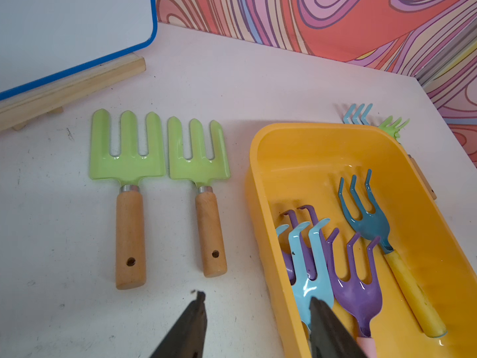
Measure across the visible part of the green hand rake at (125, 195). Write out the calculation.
Actual size ≈ 18.3 cm
Edge pixels: (121, 289), (130, 111)
Apparent size = sqrt((130 - 121)^2 + (289 - 111)^2) = 178 px
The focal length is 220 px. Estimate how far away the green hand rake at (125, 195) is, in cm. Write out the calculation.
Distance from the camera = focal length * actual size / apparent size = 220 * 18.3 / 178 = 22.6 cm
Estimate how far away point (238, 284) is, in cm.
22.7
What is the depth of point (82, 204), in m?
0.21
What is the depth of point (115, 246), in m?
0.20
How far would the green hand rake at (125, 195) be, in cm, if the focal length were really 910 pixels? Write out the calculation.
Distance from the camera = focal length * actual size / apparent size = 910 * 18.3 / 178 = 93.6 cm
